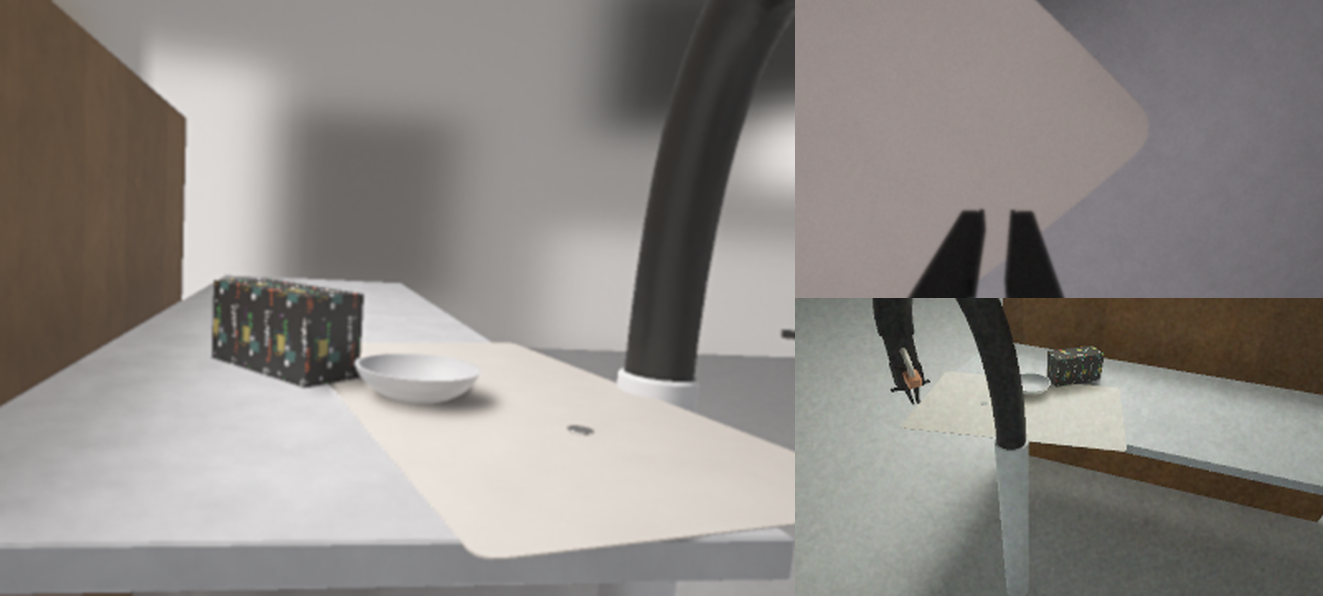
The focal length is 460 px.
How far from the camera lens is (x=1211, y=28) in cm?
90.9

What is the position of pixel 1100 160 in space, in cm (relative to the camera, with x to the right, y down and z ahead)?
(1.5, 0.4, 17.4)

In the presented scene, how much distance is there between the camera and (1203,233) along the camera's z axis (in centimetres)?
115.2

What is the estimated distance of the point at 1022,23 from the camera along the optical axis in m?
0.149

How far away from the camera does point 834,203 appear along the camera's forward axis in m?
0.179

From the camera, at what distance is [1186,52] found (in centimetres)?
93.1

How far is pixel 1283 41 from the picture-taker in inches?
36.48

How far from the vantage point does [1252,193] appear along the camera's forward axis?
1.103 metres

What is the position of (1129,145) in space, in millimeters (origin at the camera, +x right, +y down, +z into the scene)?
(26, -1, 172)

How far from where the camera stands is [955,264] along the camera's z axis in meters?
0.093

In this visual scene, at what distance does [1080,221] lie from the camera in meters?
1.111
